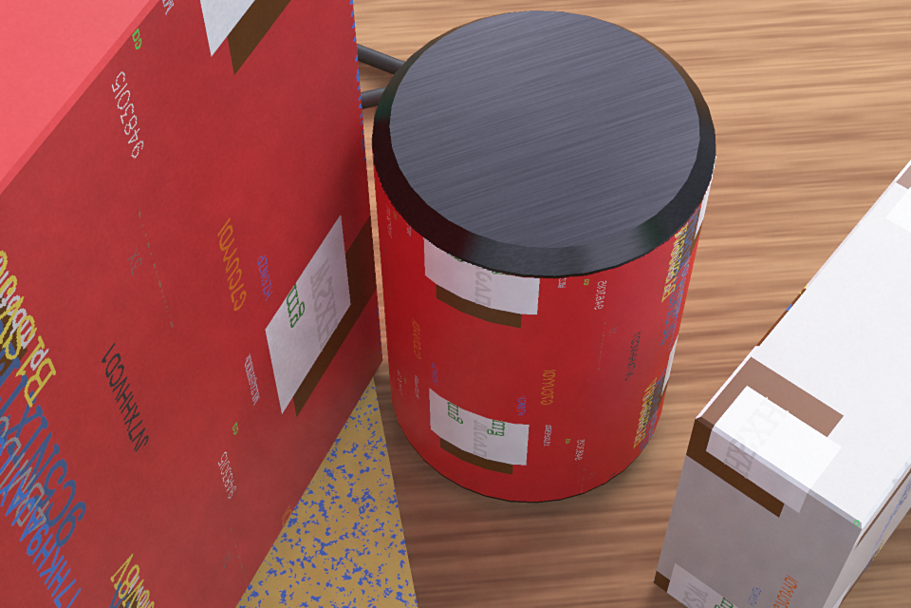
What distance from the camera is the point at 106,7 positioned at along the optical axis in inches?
9.16

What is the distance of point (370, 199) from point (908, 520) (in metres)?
0.177

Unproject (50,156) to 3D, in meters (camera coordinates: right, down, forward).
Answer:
(-0.059, -0.021, 0.222)

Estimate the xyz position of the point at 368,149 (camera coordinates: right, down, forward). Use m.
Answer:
(-0.026, -0.047, 0.463)

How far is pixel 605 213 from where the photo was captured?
1.022ft

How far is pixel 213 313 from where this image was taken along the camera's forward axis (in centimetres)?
29.9

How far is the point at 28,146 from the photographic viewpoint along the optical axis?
217 millimetres

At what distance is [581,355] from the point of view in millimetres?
335

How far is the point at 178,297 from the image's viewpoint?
28.1 cm

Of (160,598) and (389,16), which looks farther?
(389,16)

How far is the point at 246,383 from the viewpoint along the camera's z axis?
0.329m

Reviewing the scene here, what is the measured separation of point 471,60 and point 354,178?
3.7 cm

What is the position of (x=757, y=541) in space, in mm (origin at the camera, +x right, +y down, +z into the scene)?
(66, 52, 332)

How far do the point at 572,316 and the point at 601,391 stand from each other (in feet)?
0.119

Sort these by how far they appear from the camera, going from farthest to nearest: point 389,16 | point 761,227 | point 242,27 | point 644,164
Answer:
point 389,16 > point 761,227 > point 644,164 > point 242,27

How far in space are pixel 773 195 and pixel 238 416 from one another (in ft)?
0.638

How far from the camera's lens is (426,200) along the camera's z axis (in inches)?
12.35

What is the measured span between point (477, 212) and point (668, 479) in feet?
0.398

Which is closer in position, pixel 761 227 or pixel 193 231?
pixel 193 231

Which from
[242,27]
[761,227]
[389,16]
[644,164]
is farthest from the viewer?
[389,16]

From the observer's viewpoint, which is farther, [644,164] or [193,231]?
[644,164]

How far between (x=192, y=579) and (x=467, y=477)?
0.079 m

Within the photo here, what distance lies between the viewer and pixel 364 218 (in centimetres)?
36.1
